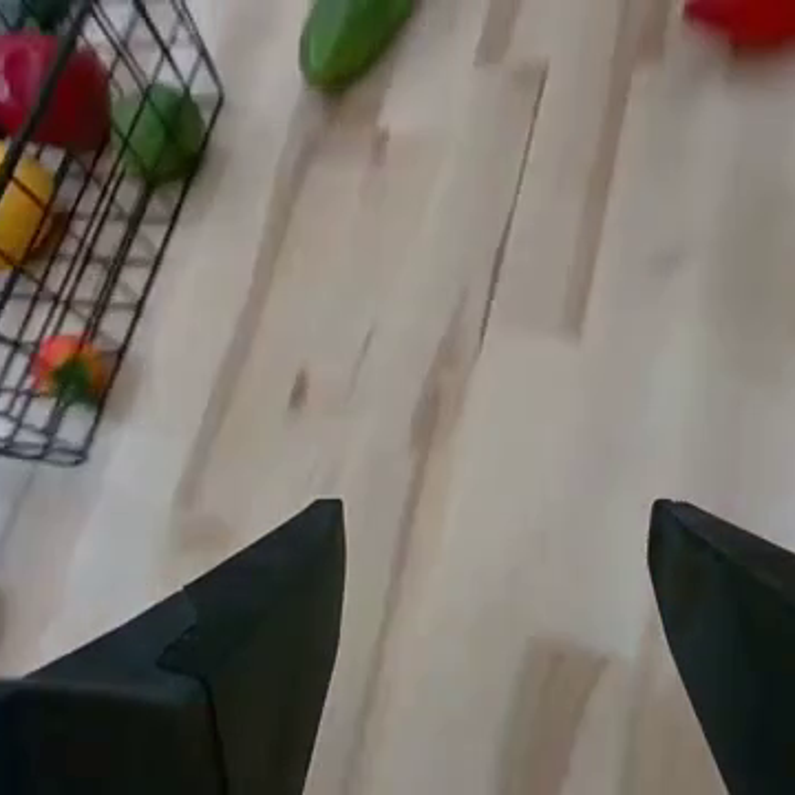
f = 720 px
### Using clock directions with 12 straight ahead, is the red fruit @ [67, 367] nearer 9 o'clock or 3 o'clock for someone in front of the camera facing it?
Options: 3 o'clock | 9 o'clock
3 o'clock

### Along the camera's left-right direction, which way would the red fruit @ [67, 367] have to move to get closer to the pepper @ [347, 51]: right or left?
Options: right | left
right

